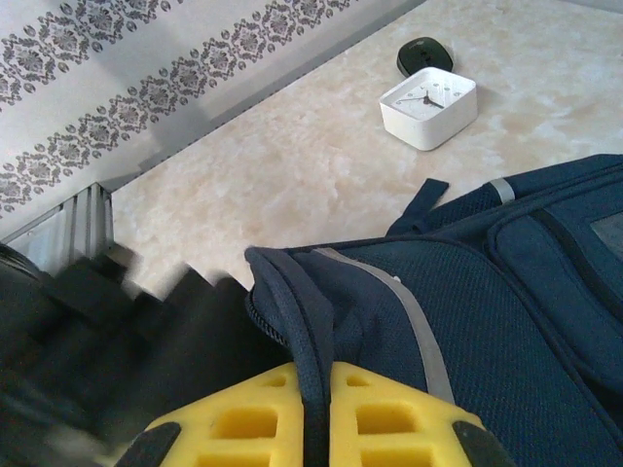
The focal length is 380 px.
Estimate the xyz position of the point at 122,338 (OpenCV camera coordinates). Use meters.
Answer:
(-0.050, 0.026, 0.100)

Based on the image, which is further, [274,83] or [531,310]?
[274,83]

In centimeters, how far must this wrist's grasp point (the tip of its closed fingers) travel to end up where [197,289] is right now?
5.3

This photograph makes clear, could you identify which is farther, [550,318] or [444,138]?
[444,138]

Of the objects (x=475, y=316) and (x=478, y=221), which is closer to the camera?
(x=475, y=316)

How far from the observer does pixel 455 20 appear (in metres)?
0.582

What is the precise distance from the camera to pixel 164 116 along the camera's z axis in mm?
671

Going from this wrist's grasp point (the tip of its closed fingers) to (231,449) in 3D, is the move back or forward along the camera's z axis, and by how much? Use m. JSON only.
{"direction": "back", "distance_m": 0.036}

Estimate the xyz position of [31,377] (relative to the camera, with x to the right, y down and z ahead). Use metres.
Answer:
(-0.059, 0.029, 0.080)

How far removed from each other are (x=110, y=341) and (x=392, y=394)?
71mm

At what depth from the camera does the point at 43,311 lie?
9.2 centimetres

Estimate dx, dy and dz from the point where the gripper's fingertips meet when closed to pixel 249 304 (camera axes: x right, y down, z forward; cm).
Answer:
(-2.0, -1.4, 2.9)

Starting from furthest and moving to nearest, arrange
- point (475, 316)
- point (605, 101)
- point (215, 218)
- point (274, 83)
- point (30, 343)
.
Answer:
1. point (274, 83)
2. point (215, 218)
3. point (605, 101)
4. point (475, 316)
5. point (30, 343)

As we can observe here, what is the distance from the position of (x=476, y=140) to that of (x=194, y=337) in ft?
1.317

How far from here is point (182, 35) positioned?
60.5cm

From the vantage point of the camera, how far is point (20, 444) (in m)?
0.085

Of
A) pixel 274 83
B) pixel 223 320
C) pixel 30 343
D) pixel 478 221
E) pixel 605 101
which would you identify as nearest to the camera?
pixel 30 343

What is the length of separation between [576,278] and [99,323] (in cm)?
25.9

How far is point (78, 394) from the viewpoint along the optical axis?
82mm

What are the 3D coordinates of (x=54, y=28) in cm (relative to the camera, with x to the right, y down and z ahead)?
(-36.5, -29.6, 53.7)

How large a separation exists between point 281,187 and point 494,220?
11.02 inches

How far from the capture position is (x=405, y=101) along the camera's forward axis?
450 millimetres

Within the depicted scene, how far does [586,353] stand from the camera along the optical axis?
0.690ft

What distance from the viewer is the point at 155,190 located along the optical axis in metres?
0.601

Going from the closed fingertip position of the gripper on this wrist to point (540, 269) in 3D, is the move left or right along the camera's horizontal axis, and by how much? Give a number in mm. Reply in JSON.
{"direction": "right", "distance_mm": 146}

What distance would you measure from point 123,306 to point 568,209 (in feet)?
0.925

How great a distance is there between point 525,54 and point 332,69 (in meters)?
0.284
